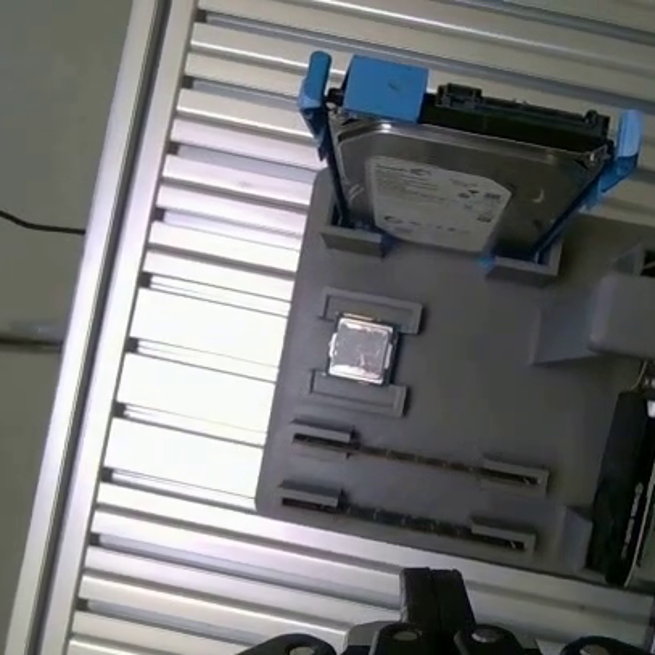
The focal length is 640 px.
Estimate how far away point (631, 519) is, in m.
0.296
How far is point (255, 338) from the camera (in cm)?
37.4
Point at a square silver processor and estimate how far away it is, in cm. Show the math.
Position in the image: (362, 341)
Opposite edges: (329, 342), (391, 356)
Span in the image = √((391 − 329)² + (356 − 342)²) = 64 px
Actual span ≈ 3.5 cm
Depth = focal length × actual span / span in the image = 640 × 3.5 / 64 = 35.0 cm
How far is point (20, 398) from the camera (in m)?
1.188
